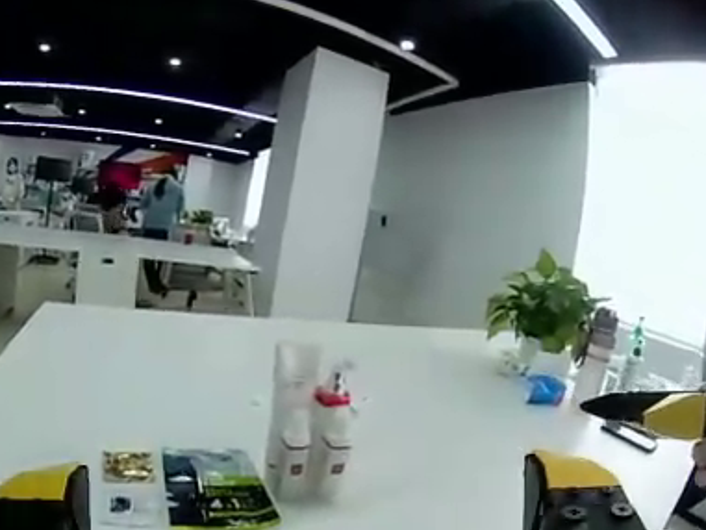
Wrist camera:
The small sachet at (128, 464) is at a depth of 36.3 centimetres.
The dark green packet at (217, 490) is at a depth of 36.7 centimetres.
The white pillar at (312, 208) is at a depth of 288.2 centimetres.
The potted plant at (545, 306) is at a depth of 100.8 centimetres.
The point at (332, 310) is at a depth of 311.2 centimetres.
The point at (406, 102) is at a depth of 359.9 centimetres.
